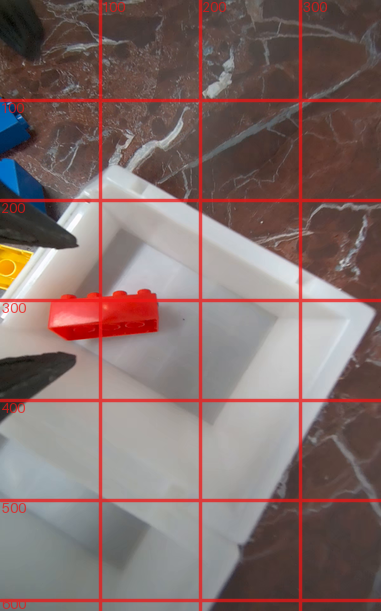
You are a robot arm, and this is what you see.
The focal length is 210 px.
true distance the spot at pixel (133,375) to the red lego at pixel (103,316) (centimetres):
6.1
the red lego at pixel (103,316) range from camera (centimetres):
14.1
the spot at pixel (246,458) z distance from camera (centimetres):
11.0
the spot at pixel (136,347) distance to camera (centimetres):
17.4
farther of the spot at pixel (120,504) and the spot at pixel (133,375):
spot at pixel (133,375)
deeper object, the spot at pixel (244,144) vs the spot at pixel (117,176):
spot at pixel (244,144)
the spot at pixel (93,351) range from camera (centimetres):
17.4
